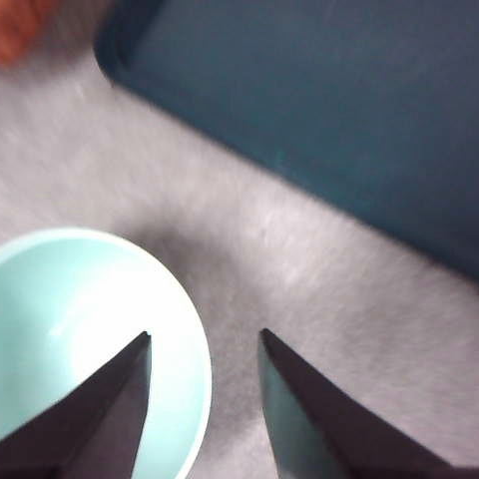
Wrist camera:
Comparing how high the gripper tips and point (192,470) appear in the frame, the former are higher.
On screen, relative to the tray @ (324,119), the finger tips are lower.
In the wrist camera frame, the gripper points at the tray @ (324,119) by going up.
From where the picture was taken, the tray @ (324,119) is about 0.231 m away.
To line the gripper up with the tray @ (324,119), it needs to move 0.062 m to the right.
